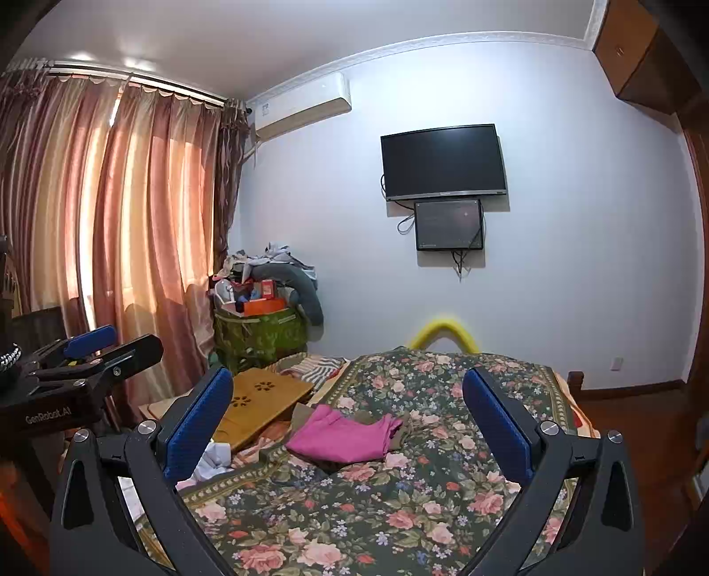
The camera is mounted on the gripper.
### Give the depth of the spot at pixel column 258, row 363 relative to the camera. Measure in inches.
about 70.7 inches

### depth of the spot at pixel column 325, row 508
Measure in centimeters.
about 34.1 centimeters

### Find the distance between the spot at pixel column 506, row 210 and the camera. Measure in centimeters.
about 134.0 centimeters

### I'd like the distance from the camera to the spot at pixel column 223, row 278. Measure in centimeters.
about 199.1 centimeters

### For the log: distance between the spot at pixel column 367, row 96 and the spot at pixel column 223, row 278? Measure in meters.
about 1.747 meters

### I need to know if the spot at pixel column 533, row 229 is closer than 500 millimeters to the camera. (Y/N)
N

